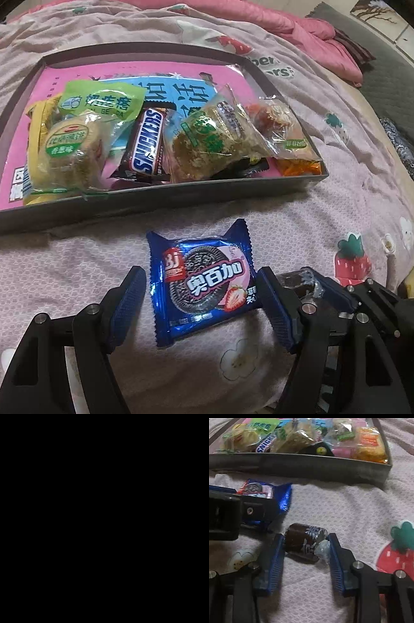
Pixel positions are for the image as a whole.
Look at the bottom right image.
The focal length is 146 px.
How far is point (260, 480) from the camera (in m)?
0.181
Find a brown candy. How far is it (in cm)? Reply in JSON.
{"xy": [304, 539], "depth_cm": 10.4}
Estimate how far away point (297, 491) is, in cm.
16.1
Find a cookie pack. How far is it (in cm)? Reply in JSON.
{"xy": [267, 491], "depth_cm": 13.9}
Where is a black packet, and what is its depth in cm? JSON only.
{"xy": [320, 451], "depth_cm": 16.5}
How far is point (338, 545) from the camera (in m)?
0.095
